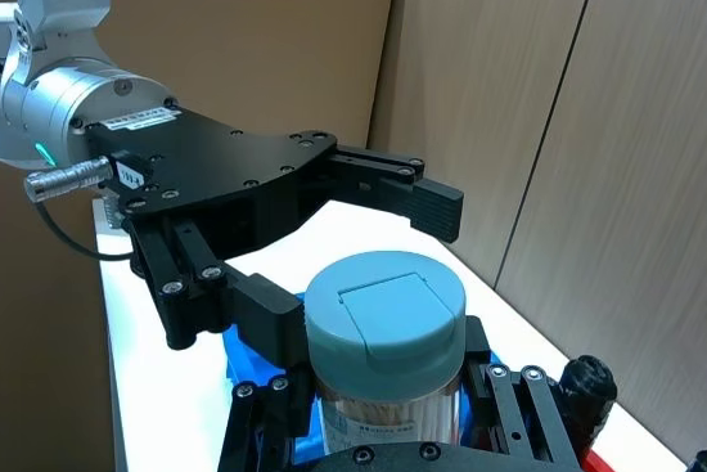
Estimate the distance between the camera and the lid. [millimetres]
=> It's 132 millimeters away.
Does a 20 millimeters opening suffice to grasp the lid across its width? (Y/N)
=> N
